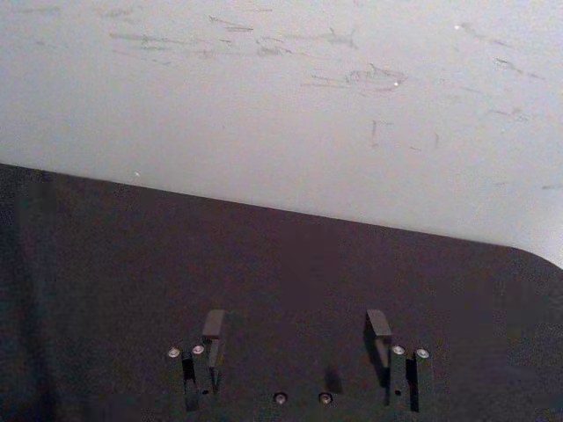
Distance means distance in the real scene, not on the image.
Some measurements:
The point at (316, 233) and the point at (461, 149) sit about 0.166 m from each other.
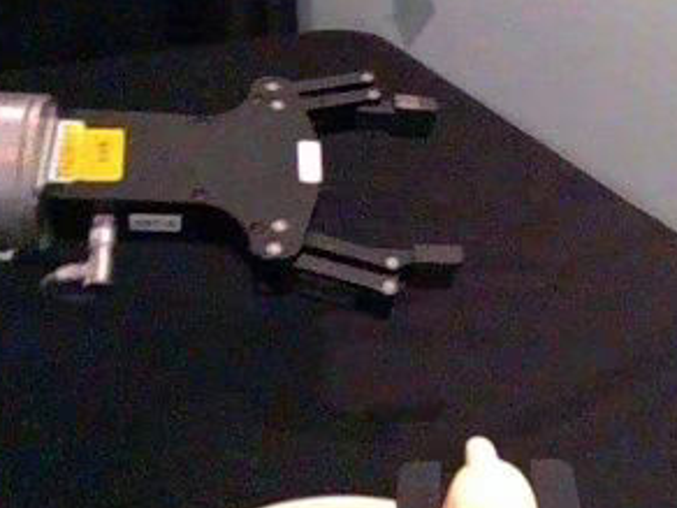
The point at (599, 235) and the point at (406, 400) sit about 0.191 m from each other.
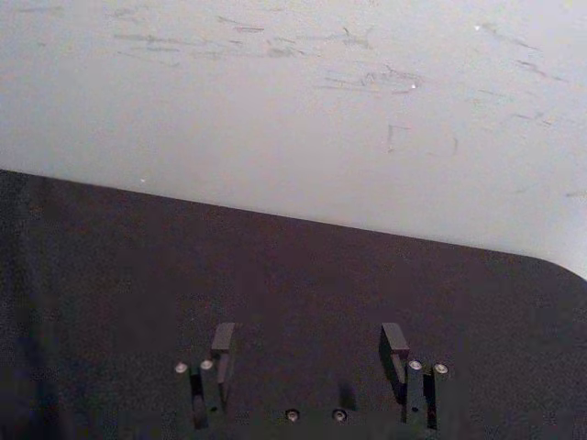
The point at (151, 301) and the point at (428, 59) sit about 0.300 m from each other.
